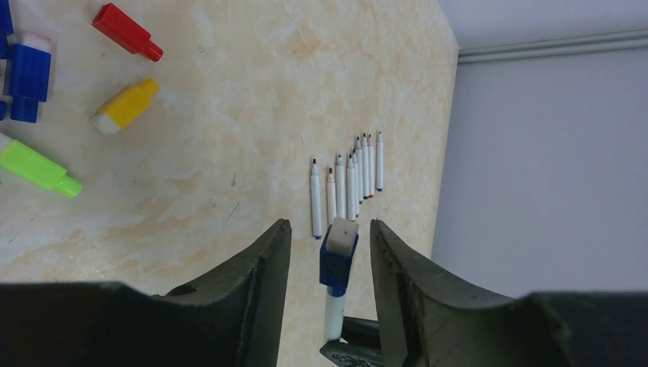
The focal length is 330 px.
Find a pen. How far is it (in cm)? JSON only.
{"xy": [315, 200], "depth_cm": 35.4}
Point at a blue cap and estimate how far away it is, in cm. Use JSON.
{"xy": [336, 263], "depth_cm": 12.0}
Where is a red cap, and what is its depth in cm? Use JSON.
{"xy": [113, 23], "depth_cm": 17.1}
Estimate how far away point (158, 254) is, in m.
0.218
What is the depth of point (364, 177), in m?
0.435
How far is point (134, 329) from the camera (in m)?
0.034
